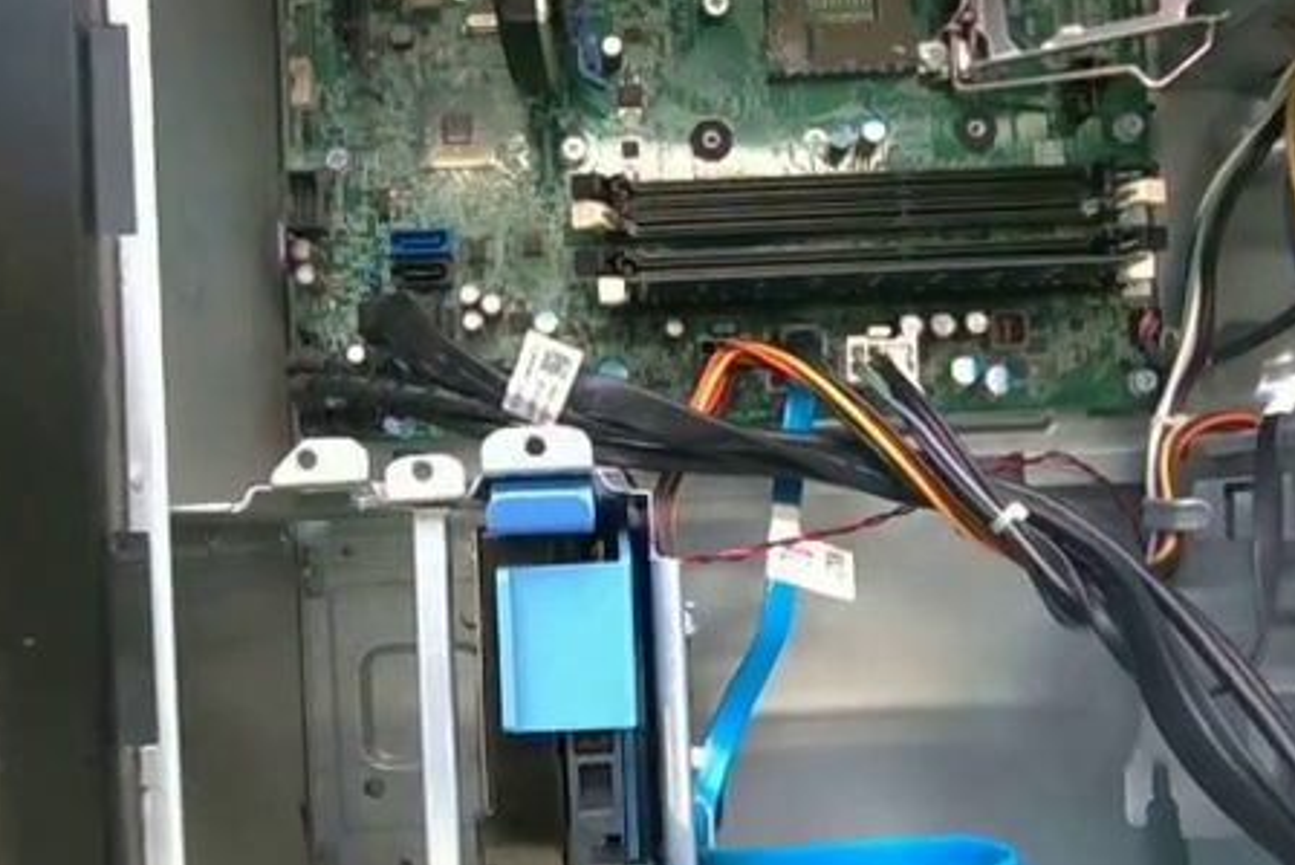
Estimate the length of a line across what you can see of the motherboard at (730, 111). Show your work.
Physical size ~ 24.3 cm
Endpoints: (287, 111), (1149, 111)
Size in the image = 1149 - 287 = 862 px
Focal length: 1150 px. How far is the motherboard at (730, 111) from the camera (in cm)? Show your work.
Depth = focal length * physical size / size in the image = 1150 * 24.3 / 862 = 32.4 cm
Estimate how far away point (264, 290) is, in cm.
29.0
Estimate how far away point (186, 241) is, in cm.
23.1
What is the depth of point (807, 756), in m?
0.340
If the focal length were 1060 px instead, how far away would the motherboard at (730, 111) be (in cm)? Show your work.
Depth = focal length * physical size / size in the image = 1060 * 24.3 / 862 = 29.9 cm
